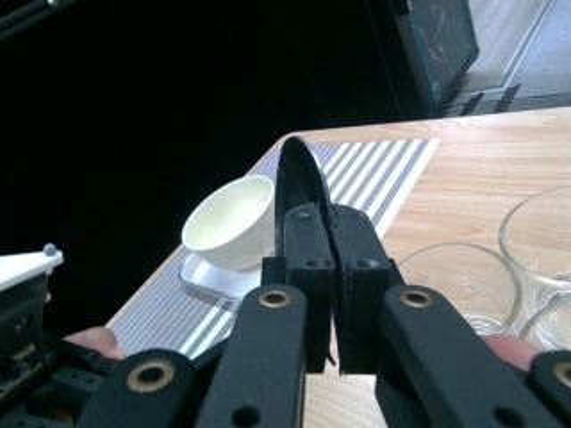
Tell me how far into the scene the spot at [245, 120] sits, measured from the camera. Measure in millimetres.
I'd say 1377mm.

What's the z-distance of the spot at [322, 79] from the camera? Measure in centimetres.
That's 141.1cm.

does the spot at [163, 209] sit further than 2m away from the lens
nope

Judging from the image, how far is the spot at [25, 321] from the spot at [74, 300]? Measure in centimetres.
roughly 97.9cm

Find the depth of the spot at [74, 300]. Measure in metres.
It's roughly 1.051m from the lens.

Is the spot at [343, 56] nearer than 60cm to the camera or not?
nope

